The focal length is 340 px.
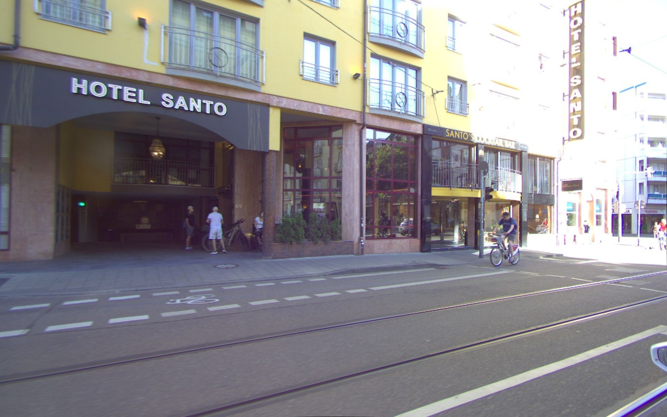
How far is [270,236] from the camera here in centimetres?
1147

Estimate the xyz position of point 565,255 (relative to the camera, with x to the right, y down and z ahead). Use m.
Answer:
(9.48, 1.79, 14.16)

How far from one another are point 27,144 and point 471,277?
44.4 feet

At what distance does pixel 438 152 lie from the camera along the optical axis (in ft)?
51.9

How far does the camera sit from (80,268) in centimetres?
873

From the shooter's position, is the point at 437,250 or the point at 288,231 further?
the point at 437,250

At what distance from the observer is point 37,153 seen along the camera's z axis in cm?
1061

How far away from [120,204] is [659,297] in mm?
30976

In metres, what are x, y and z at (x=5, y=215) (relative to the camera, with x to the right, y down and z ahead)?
(-9.95, 0.13, 10.28)

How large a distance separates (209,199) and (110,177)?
6246 mm

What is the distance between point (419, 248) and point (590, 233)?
586 inches

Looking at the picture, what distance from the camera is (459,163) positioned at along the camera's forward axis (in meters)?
13.9

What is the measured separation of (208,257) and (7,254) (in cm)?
581

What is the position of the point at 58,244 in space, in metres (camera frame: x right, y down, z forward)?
(-9.53, 1.11, 11.76)

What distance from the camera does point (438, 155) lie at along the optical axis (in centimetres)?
1587

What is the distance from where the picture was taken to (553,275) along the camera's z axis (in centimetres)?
898

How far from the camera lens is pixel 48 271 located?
8.33m

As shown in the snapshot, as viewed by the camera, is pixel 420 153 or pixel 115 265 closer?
pixel 115 265

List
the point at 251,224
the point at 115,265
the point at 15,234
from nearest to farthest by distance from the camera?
the point at 115,265, the point at 15,234, the point at 251,224

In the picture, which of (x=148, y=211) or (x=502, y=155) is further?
(x=148, y=211)

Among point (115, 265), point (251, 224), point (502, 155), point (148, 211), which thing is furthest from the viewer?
point (148, 211)

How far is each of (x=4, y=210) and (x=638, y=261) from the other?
2107cm

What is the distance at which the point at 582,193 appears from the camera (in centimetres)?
2229
